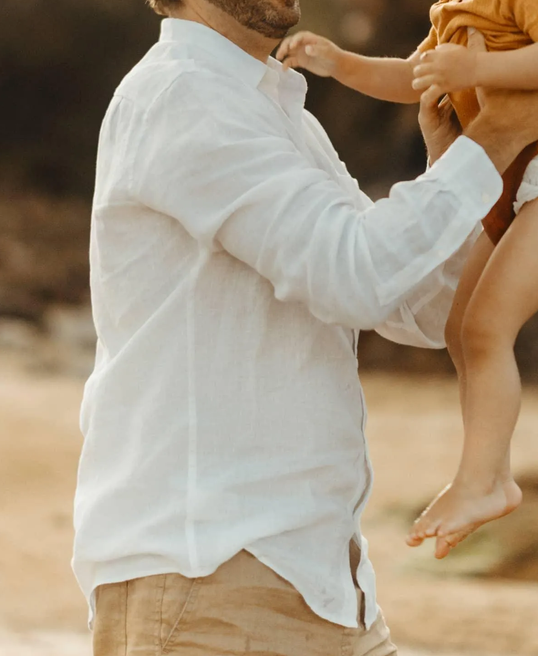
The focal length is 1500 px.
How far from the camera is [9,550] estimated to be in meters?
7.65

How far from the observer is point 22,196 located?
71.5 ft

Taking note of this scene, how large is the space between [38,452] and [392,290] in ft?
28.2

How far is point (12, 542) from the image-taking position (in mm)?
7858

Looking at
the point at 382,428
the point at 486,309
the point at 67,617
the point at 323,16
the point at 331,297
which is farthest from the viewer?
the point at 323,16

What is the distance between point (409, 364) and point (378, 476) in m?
5.08

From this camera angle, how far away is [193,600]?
197cm

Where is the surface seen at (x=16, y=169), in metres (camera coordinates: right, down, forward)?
(-3.79, -2.38, 22.54)

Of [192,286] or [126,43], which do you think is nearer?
[192,286]

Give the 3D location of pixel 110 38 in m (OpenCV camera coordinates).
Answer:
(-2.42, -4.43, 22.85)

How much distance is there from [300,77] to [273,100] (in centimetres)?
11

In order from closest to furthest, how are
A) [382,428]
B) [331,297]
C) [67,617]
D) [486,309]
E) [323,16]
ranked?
[331,297]
[486,309]
[67,617]
[382,428]
[323,16]

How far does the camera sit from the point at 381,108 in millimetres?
17191

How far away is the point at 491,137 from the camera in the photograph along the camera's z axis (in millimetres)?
2086

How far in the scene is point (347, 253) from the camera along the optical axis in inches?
73.3

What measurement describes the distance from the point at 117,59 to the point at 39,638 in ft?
58.8

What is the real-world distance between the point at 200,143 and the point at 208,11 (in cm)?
32

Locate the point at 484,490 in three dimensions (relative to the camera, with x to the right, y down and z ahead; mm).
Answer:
(316, 238, 2192)

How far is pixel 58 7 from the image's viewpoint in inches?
890

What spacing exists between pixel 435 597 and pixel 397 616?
0.35 metres

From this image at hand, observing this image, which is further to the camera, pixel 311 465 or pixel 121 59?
pixel 121 59

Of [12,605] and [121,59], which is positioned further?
[121,59]

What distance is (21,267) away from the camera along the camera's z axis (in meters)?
18.8
